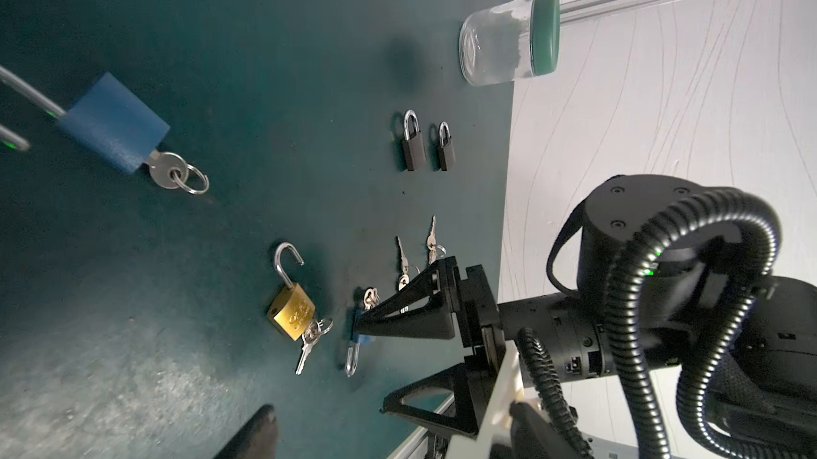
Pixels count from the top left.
What is the lateral distance, with direction, from the gripper tips to the big blue padlock located at (111, 123)?
Left: 3.9 inches
If the end effector travels 4.6 inches straight along where it's pointed, does it stop short of the big blue padlock located at (111, 123)? Answer yes or no.
No
